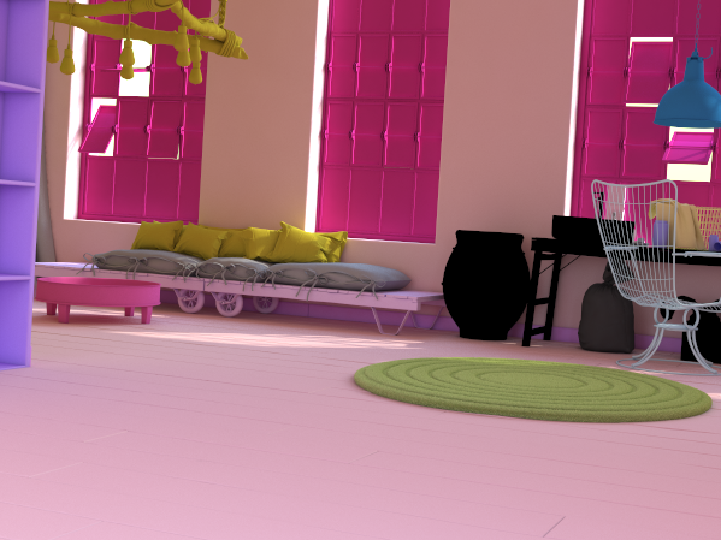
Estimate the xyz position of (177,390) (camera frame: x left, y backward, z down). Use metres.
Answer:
(0.85, -5.11, 0.56)

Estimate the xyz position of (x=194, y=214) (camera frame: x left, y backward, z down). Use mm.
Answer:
(1541, -10168, -519)

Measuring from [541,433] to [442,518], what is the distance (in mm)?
1478

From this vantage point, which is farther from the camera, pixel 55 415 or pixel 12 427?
pixel 55 415

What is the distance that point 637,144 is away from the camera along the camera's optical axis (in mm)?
8358

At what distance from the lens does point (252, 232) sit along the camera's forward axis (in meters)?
9.11

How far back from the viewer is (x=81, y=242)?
10.4 meters

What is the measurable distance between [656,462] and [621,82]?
201 inches

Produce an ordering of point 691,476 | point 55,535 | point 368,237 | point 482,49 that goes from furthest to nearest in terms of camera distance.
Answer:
1. point 368,237
2. point 482,49
3. point 691,476
4. point 55,535

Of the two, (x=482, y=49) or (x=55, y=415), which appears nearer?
(x=55, y=415)

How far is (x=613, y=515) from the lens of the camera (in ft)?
10.4

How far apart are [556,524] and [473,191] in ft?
19.3

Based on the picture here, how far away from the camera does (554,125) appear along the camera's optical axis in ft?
27.8

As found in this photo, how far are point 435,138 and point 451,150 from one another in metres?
0.34

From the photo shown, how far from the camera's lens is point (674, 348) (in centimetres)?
805

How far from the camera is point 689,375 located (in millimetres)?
6658

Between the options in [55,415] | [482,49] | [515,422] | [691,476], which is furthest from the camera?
[482,49]

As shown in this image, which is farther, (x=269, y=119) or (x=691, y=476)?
(x=269, y=119)

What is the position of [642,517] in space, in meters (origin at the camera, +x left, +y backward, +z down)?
(-0.85, -3.16, 0.75)

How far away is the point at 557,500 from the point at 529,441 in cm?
93

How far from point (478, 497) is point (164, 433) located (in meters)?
1.34

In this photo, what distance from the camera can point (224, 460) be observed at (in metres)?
3.70

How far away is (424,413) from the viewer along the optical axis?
4815 millimetres
